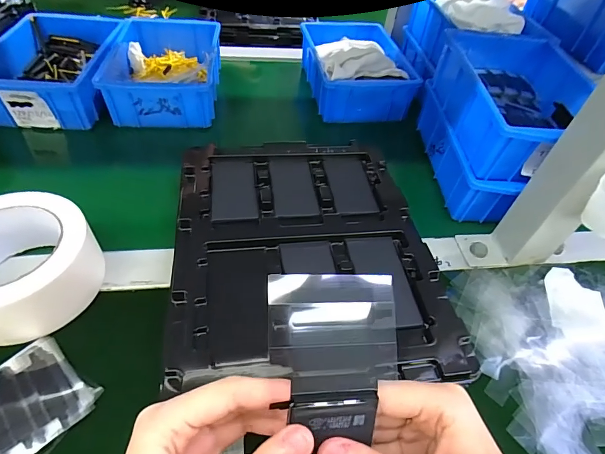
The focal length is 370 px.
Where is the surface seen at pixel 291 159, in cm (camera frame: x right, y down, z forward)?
(-1.2, -7.6, 41.6)

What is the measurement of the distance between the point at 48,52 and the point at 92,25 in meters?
0.08

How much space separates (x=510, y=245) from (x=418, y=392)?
241 mm

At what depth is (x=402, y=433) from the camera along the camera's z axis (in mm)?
215

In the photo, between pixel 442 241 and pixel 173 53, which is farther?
pixel 173 53

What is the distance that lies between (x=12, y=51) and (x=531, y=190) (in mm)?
673

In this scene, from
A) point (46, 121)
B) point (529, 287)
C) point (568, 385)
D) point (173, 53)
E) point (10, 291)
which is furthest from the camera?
point (173, 53)

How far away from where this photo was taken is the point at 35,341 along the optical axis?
28.4cm

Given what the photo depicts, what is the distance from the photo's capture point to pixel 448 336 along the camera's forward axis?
0.919ft

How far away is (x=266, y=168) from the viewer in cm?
40.5

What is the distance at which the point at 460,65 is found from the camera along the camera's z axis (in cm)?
40.3

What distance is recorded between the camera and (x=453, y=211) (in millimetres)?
409

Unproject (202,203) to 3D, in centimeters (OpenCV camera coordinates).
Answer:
(-9.7, -2.3, 36.1)

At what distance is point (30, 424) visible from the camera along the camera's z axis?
0.25 metres

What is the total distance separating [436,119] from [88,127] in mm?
439

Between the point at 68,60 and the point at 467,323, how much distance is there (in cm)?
64.7

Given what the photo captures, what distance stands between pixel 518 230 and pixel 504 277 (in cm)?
4.8

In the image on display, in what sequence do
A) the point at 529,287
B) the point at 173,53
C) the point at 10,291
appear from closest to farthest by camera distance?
1. the point at 10,291
2. the point at 529,287
3. the point at 173,53

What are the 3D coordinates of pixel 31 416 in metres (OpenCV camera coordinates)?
(-0.182, 0.127, 0.250)

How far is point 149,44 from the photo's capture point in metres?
0.59

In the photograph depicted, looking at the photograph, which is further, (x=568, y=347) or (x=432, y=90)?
(x=432, y=90)

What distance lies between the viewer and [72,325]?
0.30m

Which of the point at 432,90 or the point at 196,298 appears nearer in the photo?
the point at 196,298
